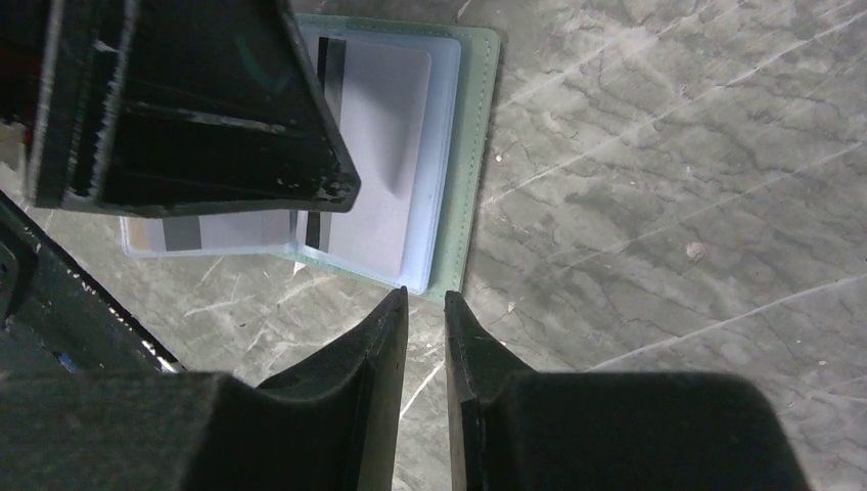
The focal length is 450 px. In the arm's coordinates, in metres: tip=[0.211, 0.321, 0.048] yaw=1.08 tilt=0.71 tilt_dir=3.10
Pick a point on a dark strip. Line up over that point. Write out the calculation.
Dark strip: pixel (185, 239)
Where the gripper would land: (458, 269)
Gap right in the image ≈ -0.102 m
Gap up in the image ≈ 0.012 m
Image right, in the arm's axes = (cos(yaw), sin(yaw)) = (cos(1.08), sin(1.08)) = (0.471, 0.882)
Image up, in the arm's axes = (-sin(yaw), cos(yaw)) = (-0.882, 0.471)
Move = gap right × image right + gap up × image up = -0.102 × (0.471, 0.882) + 0.012 × (-0.882, 0.471) = (-0.059, -0.084) m
Goal = tip + move = (0.211, 0.321) + (-0.059, -0.084) = (0.152, 0.237) m
Distance to move = √((-0.059)² + (-0.084)²) = 0.103 m
Lined up before the move (within 0.02 m)? 0.103 ≥ 0.02, so no
